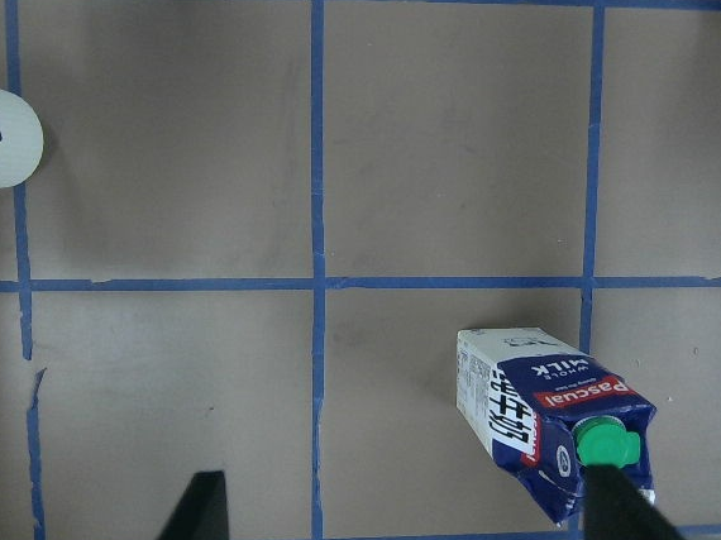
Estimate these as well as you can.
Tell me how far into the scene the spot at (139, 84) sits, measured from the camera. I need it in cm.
~47.4 centimetres.
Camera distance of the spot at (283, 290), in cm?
~50.3 centimetres.
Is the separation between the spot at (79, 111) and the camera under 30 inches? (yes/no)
Yes.
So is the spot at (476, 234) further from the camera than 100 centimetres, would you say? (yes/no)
No.
